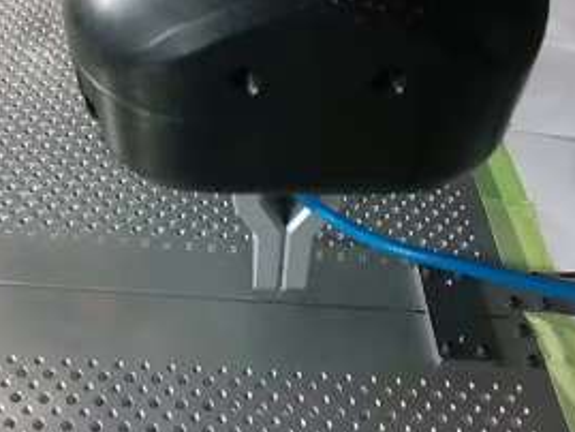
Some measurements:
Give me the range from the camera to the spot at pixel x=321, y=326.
Roughly 54.5 centimeters.

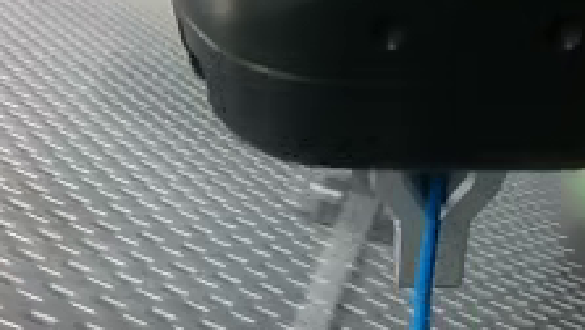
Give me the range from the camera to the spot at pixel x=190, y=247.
Roughly 38.2 centimeters.

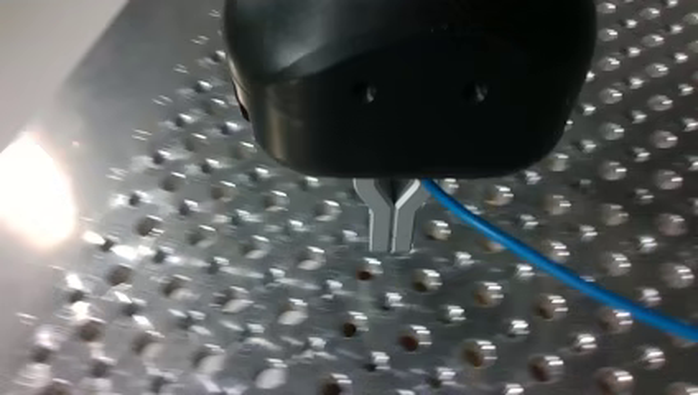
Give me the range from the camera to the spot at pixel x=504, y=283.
Roughly 16.7 centimeters.

